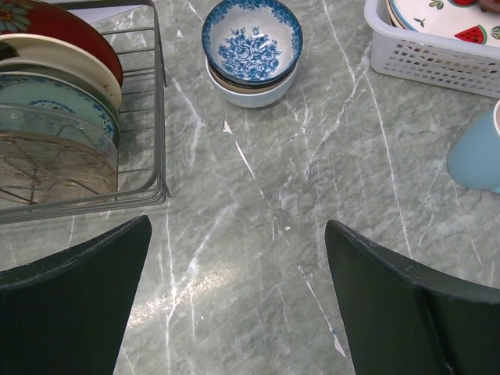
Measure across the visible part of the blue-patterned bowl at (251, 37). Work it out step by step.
True span ≈ 11.8 cm
Edge pixels: (202, 42), (302, 42)
Apparent span = 302 - 202 = 100 px
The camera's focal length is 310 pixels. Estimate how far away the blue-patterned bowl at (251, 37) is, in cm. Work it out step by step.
Distance = focal length * true span / apparent span = 310 * 11.8 / 100 = 36.6 cm
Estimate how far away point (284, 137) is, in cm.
41.6
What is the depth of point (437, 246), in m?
0.357
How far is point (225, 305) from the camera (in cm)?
34.7
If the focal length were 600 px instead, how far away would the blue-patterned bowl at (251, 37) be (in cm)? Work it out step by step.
Distance = focal length * true span / apparent span = 600 * 11.8 / 100 = 70.8 cm
